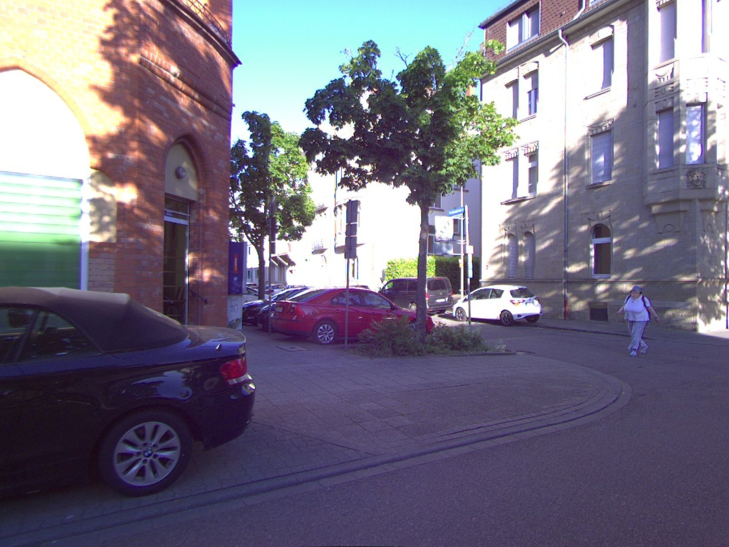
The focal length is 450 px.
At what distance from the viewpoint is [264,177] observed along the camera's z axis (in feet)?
68.5

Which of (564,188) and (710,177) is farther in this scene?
(564,188)

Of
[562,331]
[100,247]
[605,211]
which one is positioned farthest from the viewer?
[605,211]

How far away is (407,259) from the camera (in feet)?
98.5

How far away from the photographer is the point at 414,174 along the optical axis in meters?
9.83

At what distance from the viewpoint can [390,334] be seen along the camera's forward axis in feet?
31.5

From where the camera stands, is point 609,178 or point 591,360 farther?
point 609,178

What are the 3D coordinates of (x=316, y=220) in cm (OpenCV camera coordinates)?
(-433, -462, 4078)

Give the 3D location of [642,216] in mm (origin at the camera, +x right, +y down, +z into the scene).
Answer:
(10122, -1991, 16479)

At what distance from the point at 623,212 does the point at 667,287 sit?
122 inches

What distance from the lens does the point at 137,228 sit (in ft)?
21.7

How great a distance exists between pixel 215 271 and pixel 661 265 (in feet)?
49.9

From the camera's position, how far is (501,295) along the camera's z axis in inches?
696

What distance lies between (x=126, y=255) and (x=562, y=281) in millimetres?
17362

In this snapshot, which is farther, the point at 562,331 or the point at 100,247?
the point at 562,331

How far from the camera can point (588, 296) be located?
18.2m

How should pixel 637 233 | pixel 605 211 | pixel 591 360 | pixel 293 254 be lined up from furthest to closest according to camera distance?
pixel 293 254 > pixel 605 211 > pixel 637 233 > pixel 591 360

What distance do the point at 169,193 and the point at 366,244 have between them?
25.2 meters

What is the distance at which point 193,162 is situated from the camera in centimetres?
810

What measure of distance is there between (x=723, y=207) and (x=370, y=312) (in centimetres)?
1397

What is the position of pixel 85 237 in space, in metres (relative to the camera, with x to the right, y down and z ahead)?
(-3.91, -0.48, 6.23)

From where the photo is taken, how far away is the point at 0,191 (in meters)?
16.8

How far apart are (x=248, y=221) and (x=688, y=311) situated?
1803 cm
